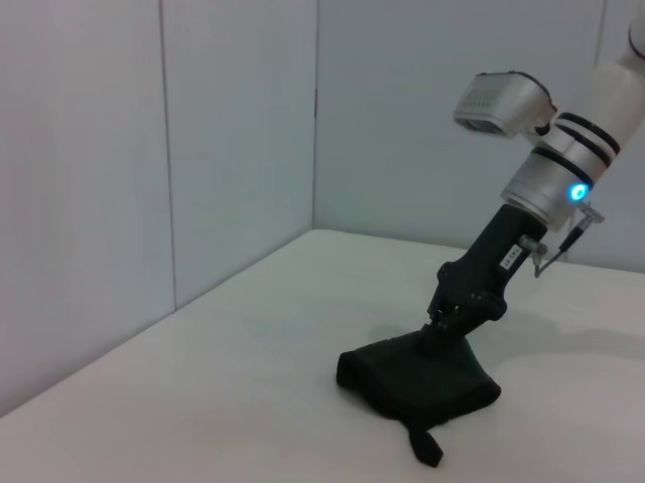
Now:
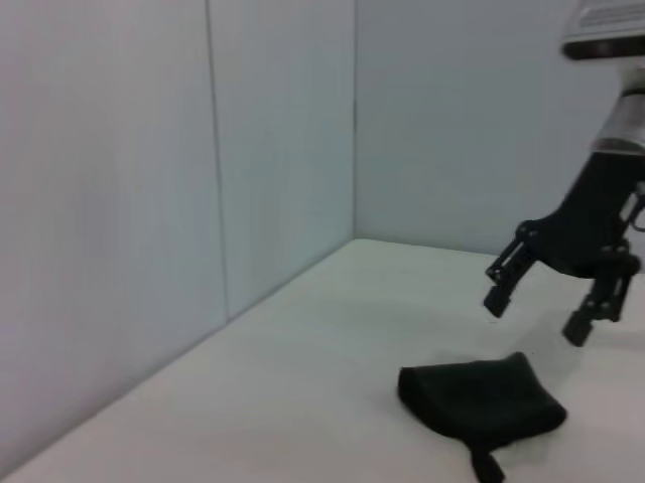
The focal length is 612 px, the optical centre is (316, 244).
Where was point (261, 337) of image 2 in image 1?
[206, 324]
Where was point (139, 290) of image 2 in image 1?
[75, 273]
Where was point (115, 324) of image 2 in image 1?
[49, 308]
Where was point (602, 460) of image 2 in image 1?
[536, 437]
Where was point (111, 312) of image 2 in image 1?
[44, 295]
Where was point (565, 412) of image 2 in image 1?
[499, 389]
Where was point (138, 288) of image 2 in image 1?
[74, 271]
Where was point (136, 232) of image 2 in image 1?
[71, 214]
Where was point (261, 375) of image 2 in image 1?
[203, 361]
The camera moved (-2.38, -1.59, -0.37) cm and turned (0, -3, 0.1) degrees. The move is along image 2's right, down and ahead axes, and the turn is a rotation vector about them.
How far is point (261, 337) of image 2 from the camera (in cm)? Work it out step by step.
In image 1: (206, 324)
Lens distortion: small
Without the rotation = (206, 324) rotated by (0, 3, -0.1) degrees = (239, 324)
Disparity in x = 239 - 261 = -22 px
Pixels from centre = 239 - 316 = -77 px
Depth = (focal length * move right - pixels from centre * move ahead) / disparity = (612 * (-2.38) - (-77) * (-0.37)) / (-22) = (-1456.56 - 28.49) / (-22) = -1485.05 / (-22) = 67.5 cm
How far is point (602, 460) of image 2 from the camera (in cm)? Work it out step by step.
In image 1: (536, 437)
Lens distortion: small
Without the rotation = (536, 437) rotated by (0, 3, -0.1) degrees = (573, 441)
Disparity in x = 573 - 602 = -29 px
Pixels from centre = 573 - 316 = 257 px
Depth = (focal length * move right - pixels from centre * move ahead) / disparity = (612 * (-2.38) - 257 * (-0.37)) / (-29) = (-1456.56 - (-95.09)) / (-29) = -1361.47 / (-29) = 46.9 cm
